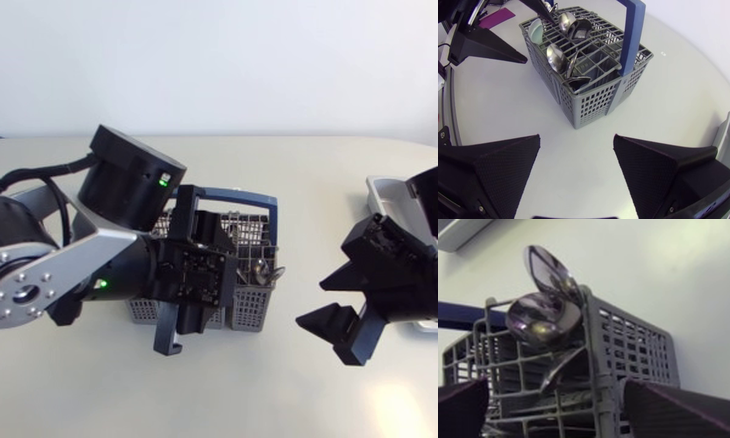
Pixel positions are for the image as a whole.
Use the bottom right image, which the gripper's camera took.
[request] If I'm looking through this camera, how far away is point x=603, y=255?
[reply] 315 millimeters
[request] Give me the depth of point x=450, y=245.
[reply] 488 millimeters
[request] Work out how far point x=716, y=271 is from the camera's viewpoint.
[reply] 241 millimeters
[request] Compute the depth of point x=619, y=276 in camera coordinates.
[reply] 299 millimeters
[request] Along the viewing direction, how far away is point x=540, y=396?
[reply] 168 millimeters
